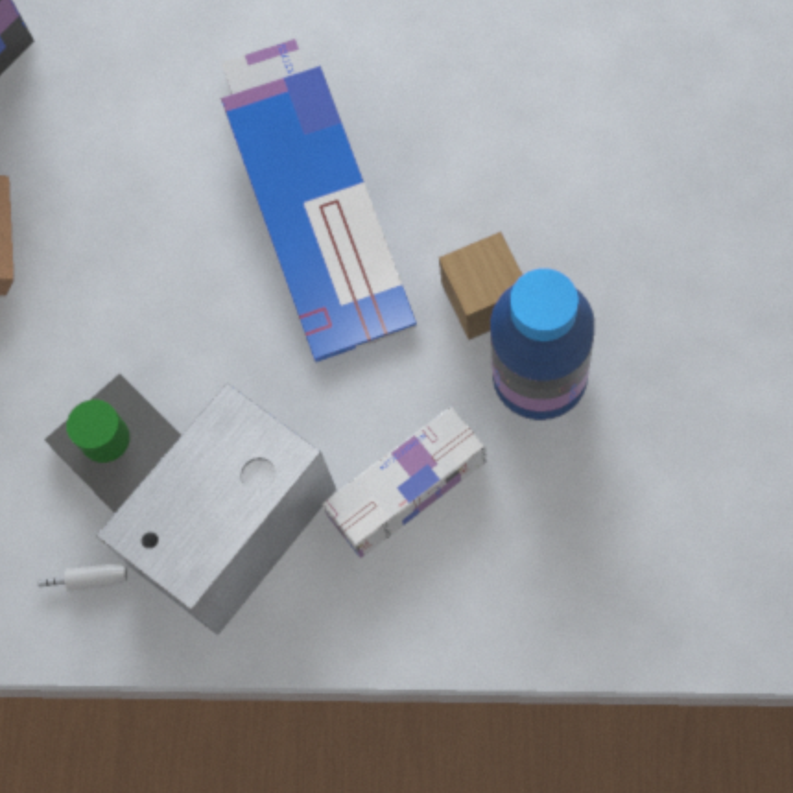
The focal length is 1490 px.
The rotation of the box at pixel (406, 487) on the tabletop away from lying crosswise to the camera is 37°.
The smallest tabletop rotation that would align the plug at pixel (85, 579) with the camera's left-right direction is 6°.
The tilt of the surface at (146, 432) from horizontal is 0°.
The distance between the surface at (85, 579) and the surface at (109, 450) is 2.5 inches.
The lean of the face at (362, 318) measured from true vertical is 81°.
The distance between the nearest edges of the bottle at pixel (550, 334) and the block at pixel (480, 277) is 0.3 inches.
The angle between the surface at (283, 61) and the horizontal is 0°.
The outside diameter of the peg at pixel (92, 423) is 1.0 inches.
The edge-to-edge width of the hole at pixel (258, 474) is 0.6 inches.
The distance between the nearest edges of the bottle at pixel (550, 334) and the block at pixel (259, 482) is 3.7 inches.
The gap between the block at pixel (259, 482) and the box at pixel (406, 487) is 0.2 inches.
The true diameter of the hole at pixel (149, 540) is 0.3 inches.
